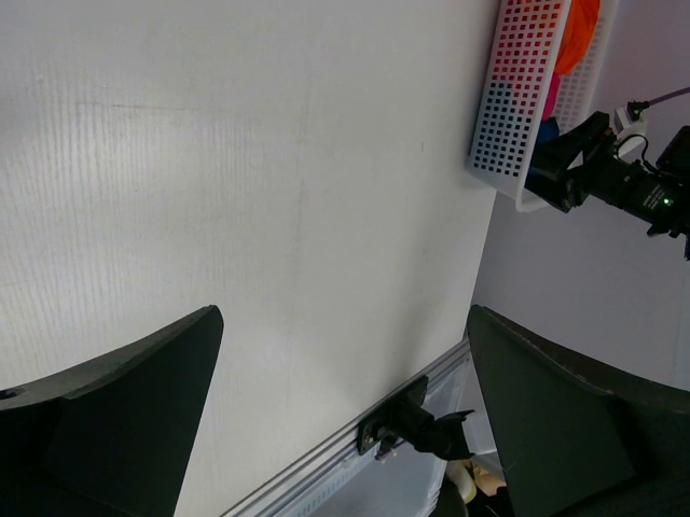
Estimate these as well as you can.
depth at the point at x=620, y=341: 31.0 in
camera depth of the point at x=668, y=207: 20.3 in
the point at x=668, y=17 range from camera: 25.7 in
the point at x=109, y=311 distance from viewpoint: 12.2 in
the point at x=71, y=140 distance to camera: 10.2 in
